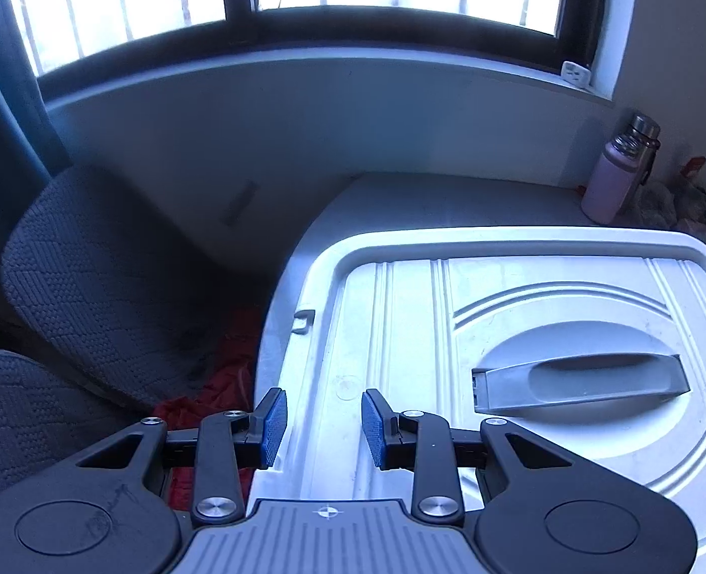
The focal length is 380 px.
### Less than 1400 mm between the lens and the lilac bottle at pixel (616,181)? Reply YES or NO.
YES.

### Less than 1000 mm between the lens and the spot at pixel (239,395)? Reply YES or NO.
YES.

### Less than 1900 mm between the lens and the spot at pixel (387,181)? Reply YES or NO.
YES.

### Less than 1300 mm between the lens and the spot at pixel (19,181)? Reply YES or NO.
YES.

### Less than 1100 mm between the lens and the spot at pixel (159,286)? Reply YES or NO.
YES.

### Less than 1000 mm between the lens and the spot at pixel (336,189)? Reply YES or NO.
YES.

